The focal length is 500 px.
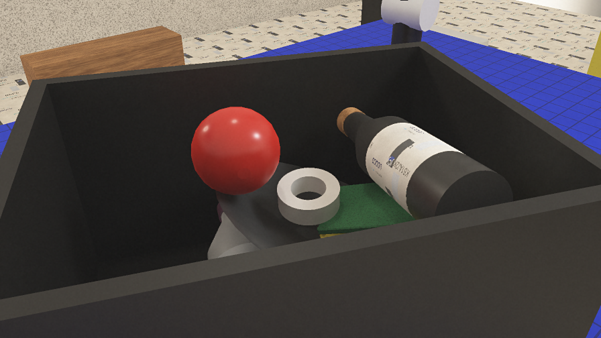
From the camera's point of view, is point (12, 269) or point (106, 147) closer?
point (12, 269)

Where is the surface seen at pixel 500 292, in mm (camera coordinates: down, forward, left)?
(79, 324, -129)

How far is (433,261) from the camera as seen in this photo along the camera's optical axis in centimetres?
28.9

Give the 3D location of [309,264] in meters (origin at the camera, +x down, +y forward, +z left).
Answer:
(0.050, 0.262, -0.005)

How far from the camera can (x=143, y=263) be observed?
1.864ft

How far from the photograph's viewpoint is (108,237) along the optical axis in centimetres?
55.7

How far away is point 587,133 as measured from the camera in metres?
0.837

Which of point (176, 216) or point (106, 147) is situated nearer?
point (106, 147)

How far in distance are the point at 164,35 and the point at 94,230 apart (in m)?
1.571

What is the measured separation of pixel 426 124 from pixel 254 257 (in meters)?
0.346

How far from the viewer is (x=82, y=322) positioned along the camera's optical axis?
0.786ft

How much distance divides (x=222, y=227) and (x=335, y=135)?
0.183 meters

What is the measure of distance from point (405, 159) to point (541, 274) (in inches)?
4.69

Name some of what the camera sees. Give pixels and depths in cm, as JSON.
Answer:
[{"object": "bottle", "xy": [420, 167], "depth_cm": 35.5}]

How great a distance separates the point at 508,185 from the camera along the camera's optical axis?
33.5 cm

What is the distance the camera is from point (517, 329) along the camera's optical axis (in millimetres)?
353

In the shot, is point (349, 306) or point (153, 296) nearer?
point (153, 296)

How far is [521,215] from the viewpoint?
0.291 m
